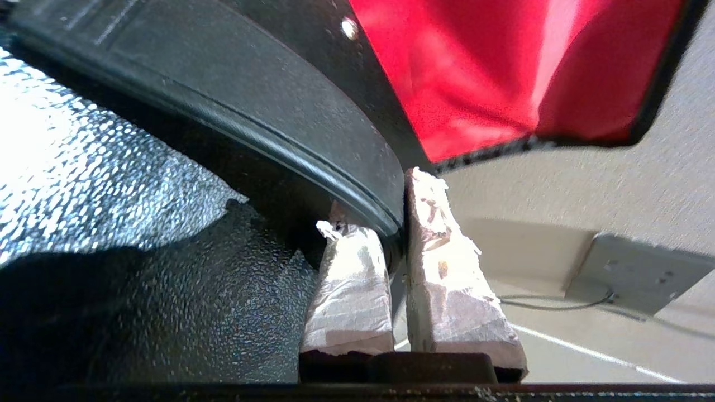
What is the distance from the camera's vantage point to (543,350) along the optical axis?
64.1 cm

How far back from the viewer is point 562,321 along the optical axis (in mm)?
541

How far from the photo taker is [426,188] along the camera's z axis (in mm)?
113
